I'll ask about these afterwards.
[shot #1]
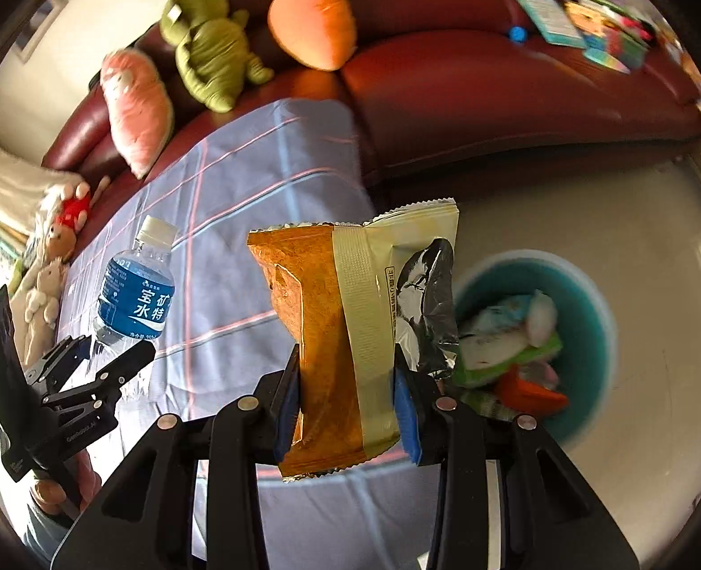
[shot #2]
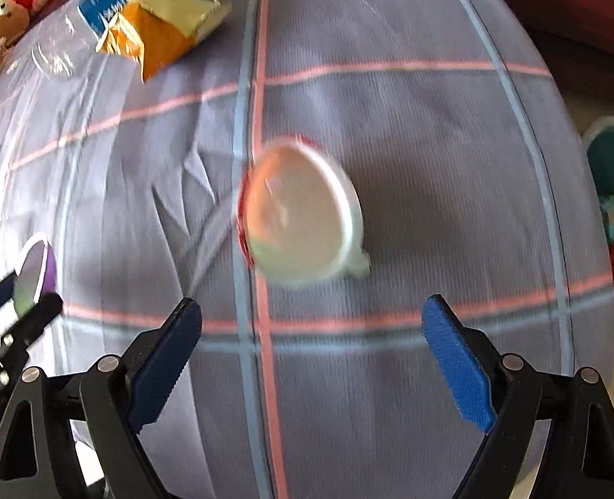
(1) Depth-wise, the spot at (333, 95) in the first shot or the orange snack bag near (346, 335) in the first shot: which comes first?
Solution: orange snack bag near (346, 335) in the first shot
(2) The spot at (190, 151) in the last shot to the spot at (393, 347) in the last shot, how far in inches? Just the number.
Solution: 6.3
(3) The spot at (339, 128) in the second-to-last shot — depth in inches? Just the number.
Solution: 16.4
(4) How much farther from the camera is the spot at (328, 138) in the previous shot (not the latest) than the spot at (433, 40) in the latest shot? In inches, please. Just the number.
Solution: 9.0
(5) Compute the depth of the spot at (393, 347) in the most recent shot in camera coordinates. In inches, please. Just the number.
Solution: 5.4
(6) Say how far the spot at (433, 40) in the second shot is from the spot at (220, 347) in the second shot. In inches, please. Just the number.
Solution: 9.0
